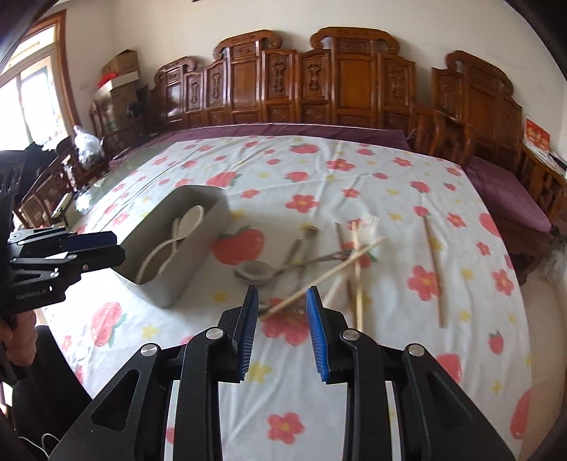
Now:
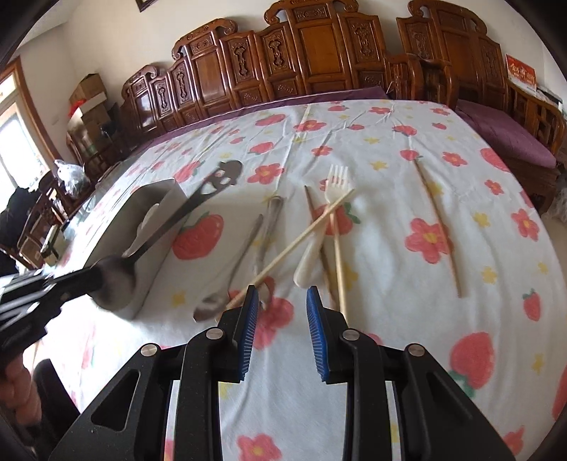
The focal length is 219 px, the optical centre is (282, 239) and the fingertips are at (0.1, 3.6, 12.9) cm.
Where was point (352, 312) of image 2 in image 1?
[365, 329]
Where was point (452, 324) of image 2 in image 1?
[433, 344]
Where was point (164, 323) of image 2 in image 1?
[204, 316]
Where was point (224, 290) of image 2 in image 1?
[265, 297]
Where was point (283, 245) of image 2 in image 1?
[317, 270]
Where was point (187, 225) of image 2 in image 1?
[227, 233]
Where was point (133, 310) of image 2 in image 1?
[169, 300]
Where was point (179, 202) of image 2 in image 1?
[223, 211]
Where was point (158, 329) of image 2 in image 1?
[197, 321]
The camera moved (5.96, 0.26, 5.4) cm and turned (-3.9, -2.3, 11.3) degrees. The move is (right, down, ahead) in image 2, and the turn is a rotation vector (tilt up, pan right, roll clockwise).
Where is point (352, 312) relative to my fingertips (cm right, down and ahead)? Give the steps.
Match in image 1: (365, 329)
Lens distortion: too large to triangulate
Depth by eye ≈ 16.1 cm
Right of the camera ≈ 5.6 cm
Down from the camera ≈ 5.8 cm
Offset = (right, down, depth) - fingertips = (5.6, 5.8, 16.1) - (0.1, 3.6, 12.9) = (5.5, 2.2, 3.2) cm
Between the fingers? no
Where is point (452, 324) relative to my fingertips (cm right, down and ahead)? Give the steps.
Match in image 1: (433, 344)
Lens distortion: too large to triangulate
Depth by eye ≈ 12.5 cm
Right of the camera ≈ 13.6 cm
Down from the camera ≈ 6.8 cm
Offset = (right, down, depth) - fingertips = (13.6, 6.8, 12.5) - (0.1, 3.6, 12.9) = (13.5, 3.2, -0.4) cm
Between the fingers? no
